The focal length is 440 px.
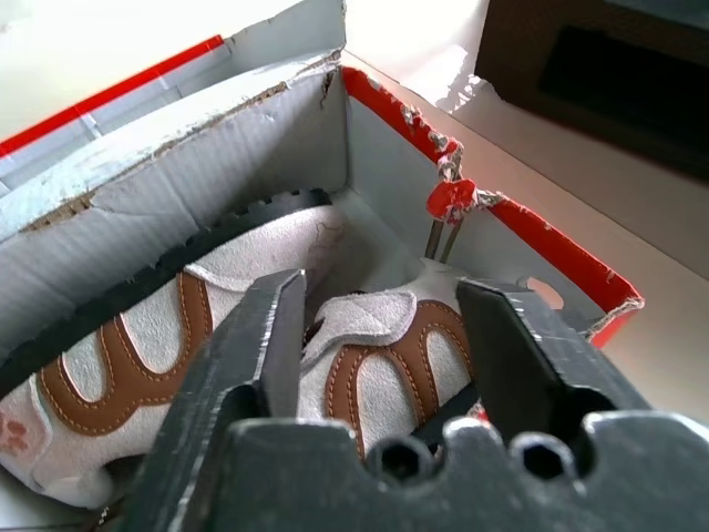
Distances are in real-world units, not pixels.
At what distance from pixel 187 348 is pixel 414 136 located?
0.393ft

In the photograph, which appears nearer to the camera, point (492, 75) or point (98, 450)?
point (98, 450)

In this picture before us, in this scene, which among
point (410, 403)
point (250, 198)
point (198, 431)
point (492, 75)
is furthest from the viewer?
point (492, 75)

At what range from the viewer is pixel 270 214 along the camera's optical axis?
0.553ft

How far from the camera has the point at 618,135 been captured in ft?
0.83

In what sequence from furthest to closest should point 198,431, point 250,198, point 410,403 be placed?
1. point 250,198
2. point 410,403
3. point 198,431

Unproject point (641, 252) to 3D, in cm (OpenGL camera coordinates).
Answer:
(15.6, 0.7, -23.0)

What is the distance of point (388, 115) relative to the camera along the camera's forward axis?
0.19 m

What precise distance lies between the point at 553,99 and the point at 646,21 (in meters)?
0.06

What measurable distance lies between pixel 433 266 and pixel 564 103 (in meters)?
0.15

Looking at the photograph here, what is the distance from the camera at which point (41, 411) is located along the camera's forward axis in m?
0.14

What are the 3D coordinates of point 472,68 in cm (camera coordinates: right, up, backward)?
(8.7, 13.9, -30.6)

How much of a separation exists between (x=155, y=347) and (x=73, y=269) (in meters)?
0.04

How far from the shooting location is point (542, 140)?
269mm

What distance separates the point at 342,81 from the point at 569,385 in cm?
17.0

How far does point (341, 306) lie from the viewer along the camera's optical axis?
0.16 m

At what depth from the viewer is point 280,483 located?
51 millimetres

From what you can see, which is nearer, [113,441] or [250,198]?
[113,441]

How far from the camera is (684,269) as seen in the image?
0.735 feet

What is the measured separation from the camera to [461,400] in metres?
0.14

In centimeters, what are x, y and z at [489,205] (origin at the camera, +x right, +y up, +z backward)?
(5.1, 2.2, -15.8)

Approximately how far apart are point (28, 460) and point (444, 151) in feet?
0.58

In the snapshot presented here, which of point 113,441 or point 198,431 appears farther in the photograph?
point 113,441
